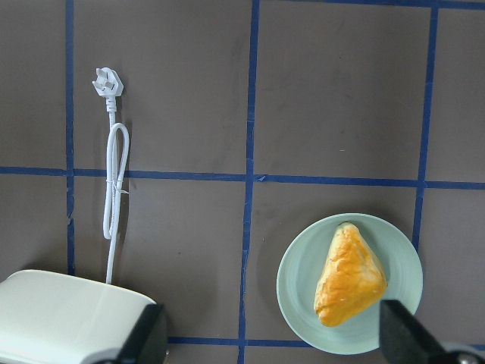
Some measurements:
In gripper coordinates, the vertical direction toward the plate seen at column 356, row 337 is down.
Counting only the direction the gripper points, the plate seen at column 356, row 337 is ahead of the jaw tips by 32.0 cm.
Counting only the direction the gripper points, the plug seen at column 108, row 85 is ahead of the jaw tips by 31.0 cm.
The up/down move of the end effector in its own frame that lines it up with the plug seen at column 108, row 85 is 15.6 cm up.
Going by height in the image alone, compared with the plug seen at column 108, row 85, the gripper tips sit lower.
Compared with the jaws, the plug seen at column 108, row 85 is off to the left.
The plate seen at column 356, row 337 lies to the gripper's right.
